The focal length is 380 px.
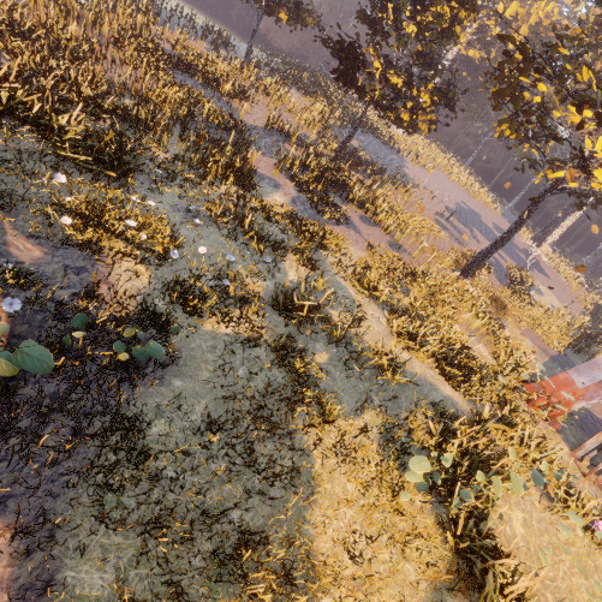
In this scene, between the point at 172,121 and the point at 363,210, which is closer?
the point at 172,121

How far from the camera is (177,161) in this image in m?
15.9

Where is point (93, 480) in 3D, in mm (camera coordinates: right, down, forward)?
(-3385, 2946, 6644)

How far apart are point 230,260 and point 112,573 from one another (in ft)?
25.8

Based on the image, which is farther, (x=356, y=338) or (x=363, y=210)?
(x=363, y=210)

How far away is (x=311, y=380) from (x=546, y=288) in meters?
31.9

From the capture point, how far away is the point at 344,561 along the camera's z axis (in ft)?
23.7

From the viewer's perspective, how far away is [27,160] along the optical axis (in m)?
10.3

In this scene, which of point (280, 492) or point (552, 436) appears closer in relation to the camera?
point (280, 492)

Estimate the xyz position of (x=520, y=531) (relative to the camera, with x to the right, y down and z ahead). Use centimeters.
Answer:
(596, 622, 987)

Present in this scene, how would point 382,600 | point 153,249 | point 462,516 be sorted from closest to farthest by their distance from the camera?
point 382,600 → point 462,516 → point 153,249

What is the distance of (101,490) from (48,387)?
2.17m

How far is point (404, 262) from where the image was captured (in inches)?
781

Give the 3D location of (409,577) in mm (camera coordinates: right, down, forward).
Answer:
(2099, 5298, 7203)

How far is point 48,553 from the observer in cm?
581

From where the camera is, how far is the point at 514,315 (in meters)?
22.7

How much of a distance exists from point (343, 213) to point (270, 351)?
12935 mm

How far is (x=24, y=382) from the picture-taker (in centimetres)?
702

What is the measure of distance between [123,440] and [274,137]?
70.0 ft

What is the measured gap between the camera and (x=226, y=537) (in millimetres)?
6747

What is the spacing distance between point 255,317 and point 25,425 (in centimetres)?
563

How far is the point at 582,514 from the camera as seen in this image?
34.3ft

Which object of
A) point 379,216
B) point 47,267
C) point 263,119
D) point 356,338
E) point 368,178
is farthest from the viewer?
point 368,178
